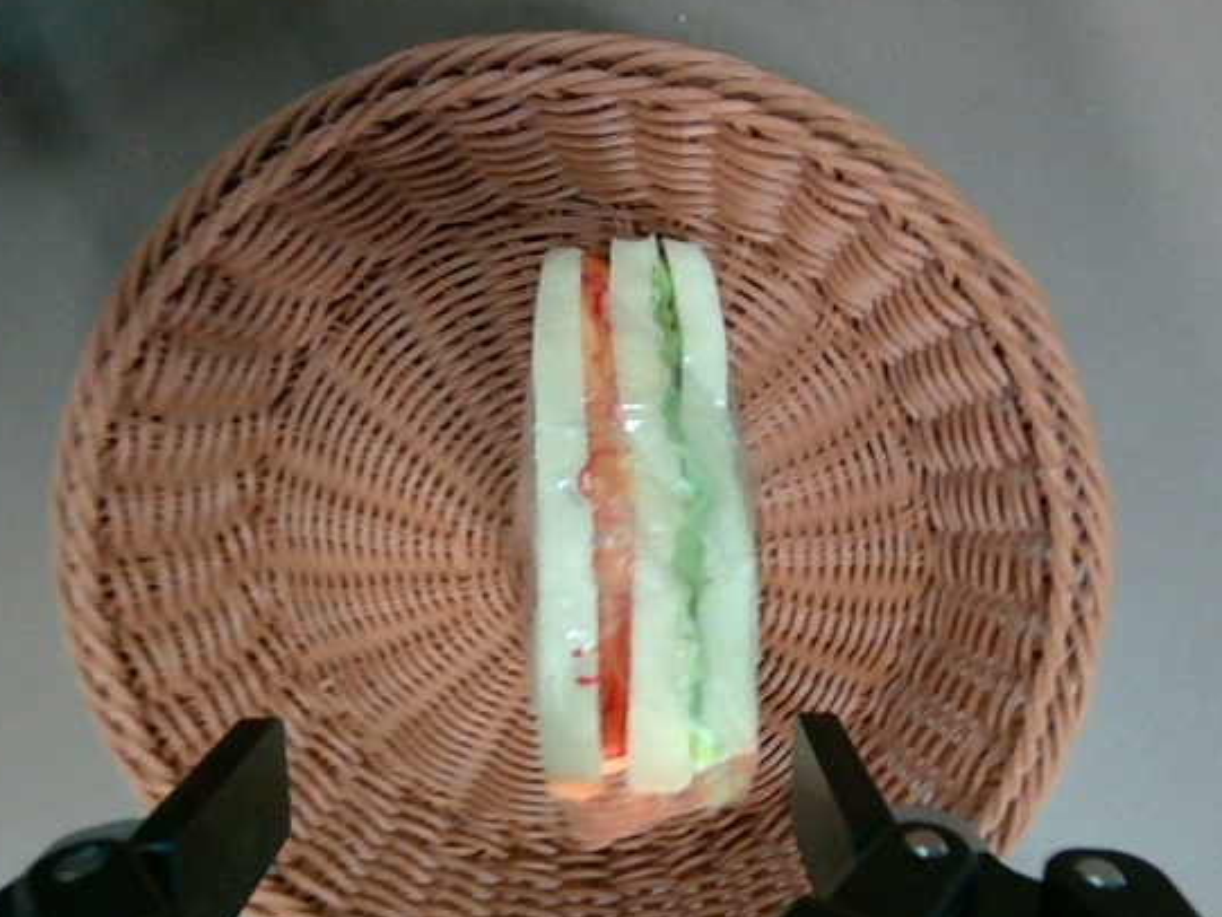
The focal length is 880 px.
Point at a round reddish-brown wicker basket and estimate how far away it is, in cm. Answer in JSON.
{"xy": [287, 468], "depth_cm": 28.2}
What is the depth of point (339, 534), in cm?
28.4
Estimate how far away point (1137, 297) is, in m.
0.275
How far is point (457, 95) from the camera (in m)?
0.221
